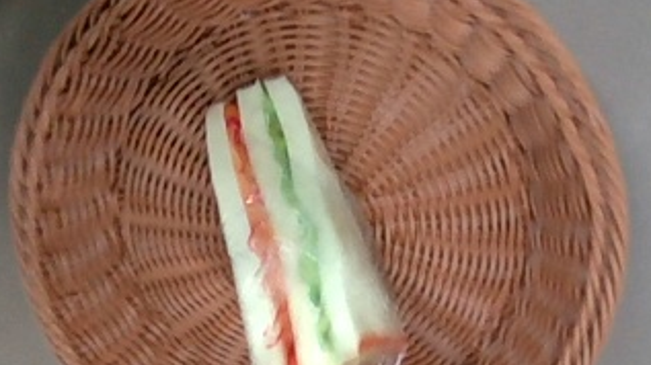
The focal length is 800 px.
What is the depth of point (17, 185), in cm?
39.1
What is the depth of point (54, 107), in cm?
37.3
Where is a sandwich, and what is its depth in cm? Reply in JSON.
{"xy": [321, 318], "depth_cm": 31.6}
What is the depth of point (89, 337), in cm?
42.6
